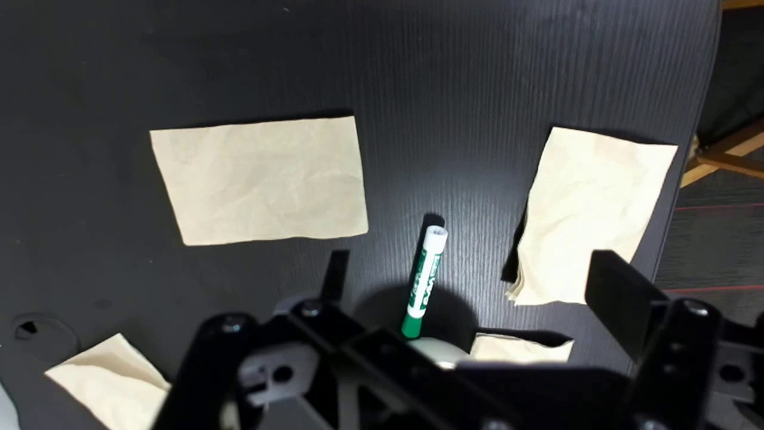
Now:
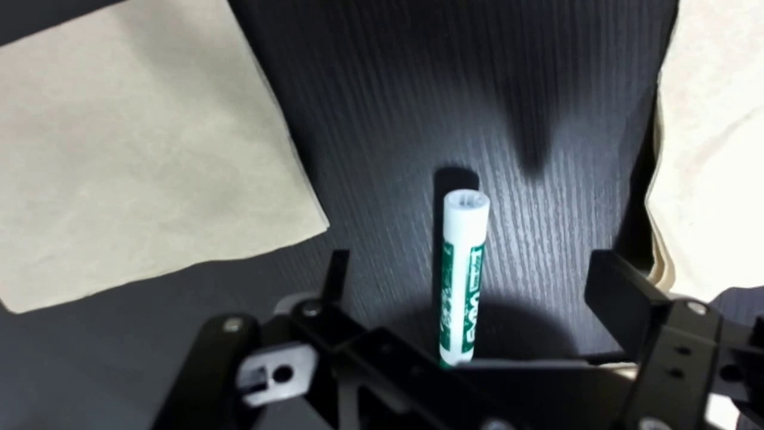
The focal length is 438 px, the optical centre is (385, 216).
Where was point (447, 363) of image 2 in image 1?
[411, 316]
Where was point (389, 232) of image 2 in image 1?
[396, 239]
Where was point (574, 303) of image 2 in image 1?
[481, 295]
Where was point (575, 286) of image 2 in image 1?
[483, 286]
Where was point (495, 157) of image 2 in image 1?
[453, 213]
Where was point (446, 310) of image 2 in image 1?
[416, 285]
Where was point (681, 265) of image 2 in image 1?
[530, 282]
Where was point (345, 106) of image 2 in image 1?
[391, 177]
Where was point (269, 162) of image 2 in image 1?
[349, 195]
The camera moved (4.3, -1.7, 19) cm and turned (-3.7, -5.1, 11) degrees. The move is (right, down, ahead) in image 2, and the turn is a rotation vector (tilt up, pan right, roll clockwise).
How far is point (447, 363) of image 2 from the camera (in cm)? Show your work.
In image 1: (411, 316)
Lens distortion: small
Corrected for the turn = (411, 316) rotated by (3.7, 5.1, -11) degrees = (466, 277)
Shift in y = 277 − 363 = -86 px
Pixels from centre = 277 − 216 = 61 px
Depth = (focal length × move down − pixels from centre × move ahead) ÷ shift = (438 × (-1.7) − 61 × 19) ÷ (-86) = (-744.6 − 1159) ÷ (-86) = -1903.6 ÷ (-86) = 22.1 cm
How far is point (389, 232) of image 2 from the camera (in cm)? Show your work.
In image 1: (396, 239)
Lens distortion: small
Corrected for the turn = (396, 239) rotated by (3.7, 5.1, -11) degrees = (436, 205)
Shift in x = 436 − 389 = 47 px
Pixels from centre = 436 − 385 = 51 px
Depth = (focal length × move right − pixels from centre × move ahead) ÷ shift = (438 × 4.3 − 51 × 19) ÷ 47 = (1883.4 − 969) ÷ 47 = 914.4 ÷ 47 = 19.5 cm
